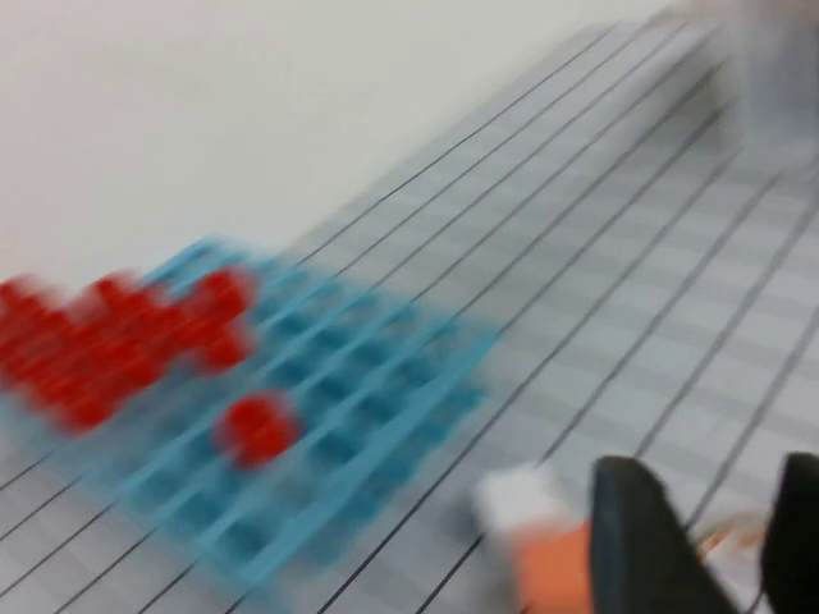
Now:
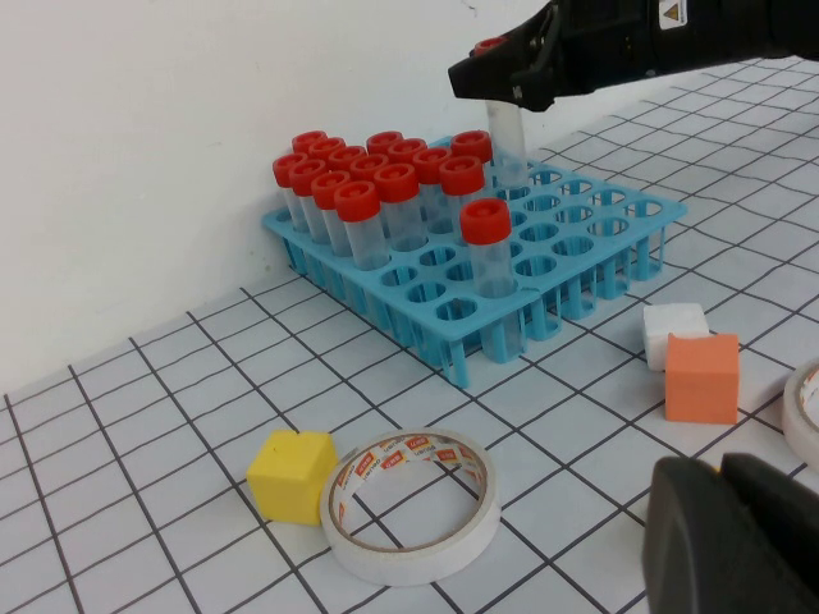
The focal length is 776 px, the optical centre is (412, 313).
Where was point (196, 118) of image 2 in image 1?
out of view
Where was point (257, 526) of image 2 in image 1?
out of view
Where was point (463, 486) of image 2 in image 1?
out of view
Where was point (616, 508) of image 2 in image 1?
out of view
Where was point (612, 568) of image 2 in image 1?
out of view
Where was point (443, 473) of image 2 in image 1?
out of view
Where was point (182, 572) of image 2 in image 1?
out of view
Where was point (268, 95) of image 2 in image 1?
out of view
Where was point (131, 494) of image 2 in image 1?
out of view
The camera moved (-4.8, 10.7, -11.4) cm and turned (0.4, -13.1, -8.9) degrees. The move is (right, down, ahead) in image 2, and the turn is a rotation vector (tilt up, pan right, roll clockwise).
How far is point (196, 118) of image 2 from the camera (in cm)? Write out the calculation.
Match in image 1: out of view, so can't triangulate
Depth ≈ 57.8 cm
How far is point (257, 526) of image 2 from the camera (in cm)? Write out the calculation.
Match in image 1: out of view, so can't triangulate
Depth ≈ 41.6 cm
